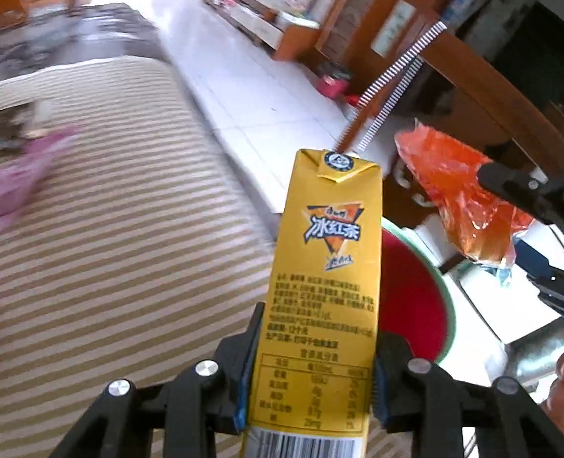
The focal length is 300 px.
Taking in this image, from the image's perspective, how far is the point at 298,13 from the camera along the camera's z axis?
2.270 m

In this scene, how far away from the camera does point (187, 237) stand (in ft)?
0.647

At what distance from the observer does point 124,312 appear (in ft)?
0.503

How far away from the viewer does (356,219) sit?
105 mm

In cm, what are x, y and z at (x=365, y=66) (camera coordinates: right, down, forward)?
(64.9, -133.5, 212.1)

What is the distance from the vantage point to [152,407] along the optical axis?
2.61 inches

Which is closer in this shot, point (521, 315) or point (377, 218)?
point (377, 218)

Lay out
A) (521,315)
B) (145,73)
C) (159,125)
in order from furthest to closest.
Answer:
(521,315)
(145,73)
(159,125)

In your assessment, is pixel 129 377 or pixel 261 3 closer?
pixel 129 377

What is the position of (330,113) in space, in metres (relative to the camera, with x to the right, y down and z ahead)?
(0.337, -0.846, 2.043)

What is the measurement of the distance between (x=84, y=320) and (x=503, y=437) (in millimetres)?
193

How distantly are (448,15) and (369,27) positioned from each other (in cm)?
64.8

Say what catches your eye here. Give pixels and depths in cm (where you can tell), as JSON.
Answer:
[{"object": "yellow drink carton", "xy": [323, 279], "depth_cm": 9.3}, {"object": "pink wrapper", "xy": [18, 182]}, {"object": "striped worktop", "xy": [97, 230], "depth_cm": 17.5}, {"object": "dark scrap", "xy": [9, 128]}]

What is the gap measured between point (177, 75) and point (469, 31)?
300.9cm

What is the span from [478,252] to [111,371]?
0.217 metres

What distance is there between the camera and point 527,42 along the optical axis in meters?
2.114

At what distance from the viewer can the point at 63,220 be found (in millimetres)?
169

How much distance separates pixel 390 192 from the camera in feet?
1.981
